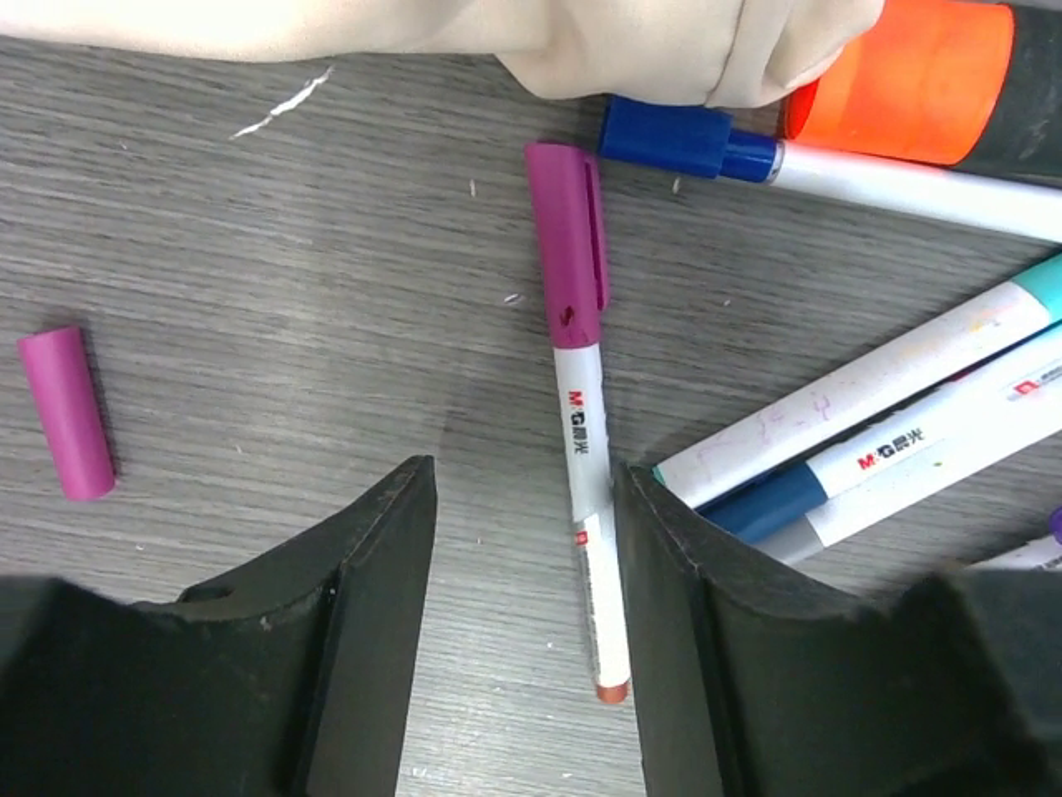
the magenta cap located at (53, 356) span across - 1.2 centimetres
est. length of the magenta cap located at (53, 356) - 4.2 centimetres
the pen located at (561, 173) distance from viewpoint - 12.6 centimetres
